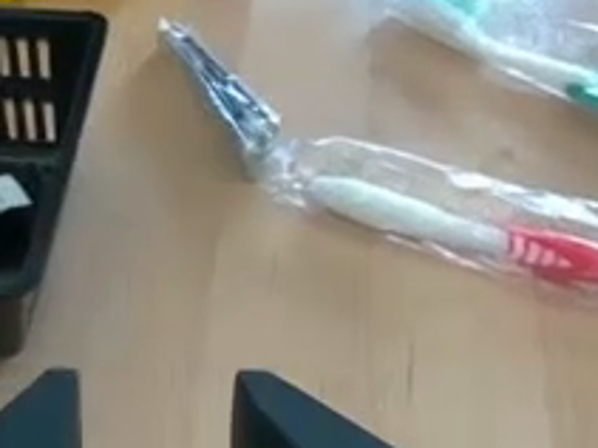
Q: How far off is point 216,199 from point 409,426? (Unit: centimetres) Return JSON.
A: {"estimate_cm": 9.7}
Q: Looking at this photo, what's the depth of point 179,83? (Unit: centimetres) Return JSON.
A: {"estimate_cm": 34.6}
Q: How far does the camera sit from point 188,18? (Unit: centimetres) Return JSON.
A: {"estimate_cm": 37.4}
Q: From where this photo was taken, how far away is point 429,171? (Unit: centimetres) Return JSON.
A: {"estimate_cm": 31.0}
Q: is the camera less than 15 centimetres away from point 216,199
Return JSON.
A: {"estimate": false}
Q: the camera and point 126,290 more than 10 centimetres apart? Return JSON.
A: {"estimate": true}
